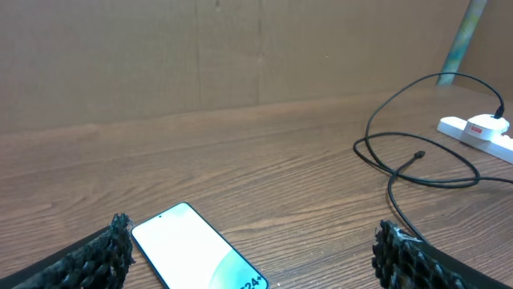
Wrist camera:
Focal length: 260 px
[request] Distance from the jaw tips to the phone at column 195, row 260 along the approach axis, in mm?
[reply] Roughly 117 mm.
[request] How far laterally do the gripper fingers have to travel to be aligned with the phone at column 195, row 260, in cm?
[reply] Looks like 6 cm left.
